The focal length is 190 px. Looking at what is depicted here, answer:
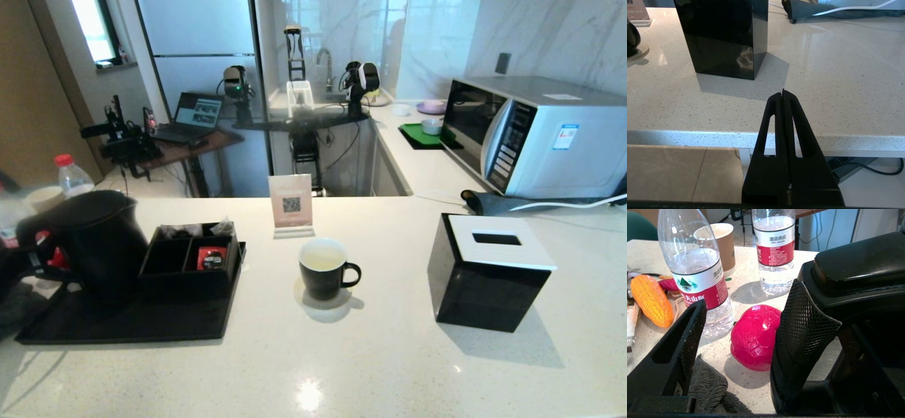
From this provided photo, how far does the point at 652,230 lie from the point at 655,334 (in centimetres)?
116.8

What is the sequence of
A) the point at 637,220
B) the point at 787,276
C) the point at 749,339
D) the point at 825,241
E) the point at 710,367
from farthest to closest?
the point at 825,241 > the point at 637,220 > the point at 787,276 > the point at 710,367 > the point at 749,339

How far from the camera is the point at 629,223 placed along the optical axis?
1.014 m

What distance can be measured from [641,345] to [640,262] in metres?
0.329

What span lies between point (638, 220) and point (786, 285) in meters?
1.207

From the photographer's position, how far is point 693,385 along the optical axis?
0.207 m

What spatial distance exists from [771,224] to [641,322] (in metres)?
0.281

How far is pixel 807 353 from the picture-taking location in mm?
94

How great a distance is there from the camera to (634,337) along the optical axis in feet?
0.906

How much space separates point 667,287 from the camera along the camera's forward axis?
362mm

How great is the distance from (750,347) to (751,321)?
0.101 feet

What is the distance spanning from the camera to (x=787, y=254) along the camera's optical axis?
1.013ft

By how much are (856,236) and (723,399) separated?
166.5 cm

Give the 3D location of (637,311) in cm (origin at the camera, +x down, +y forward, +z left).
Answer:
(-0.3, 31.4, 22.7)

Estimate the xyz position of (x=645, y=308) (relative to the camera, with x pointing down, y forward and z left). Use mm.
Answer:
(-7, 304, 205)

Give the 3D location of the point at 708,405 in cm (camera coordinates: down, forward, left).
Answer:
(9.6, 18.9, 6.0)

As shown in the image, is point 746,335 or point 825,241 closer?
point 746,335

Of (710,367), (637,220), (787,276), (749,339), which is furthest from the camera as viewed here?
(637,220)

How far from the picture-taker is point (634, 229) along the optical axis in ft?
3.381

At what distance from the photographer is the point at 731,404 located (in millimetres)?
200

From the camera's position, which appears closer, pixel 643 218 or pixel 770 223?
pixel 770 223

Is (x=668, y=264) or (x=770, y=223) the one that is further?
(x=770, y=223)

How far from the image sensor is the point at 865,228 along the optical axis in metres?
1.441
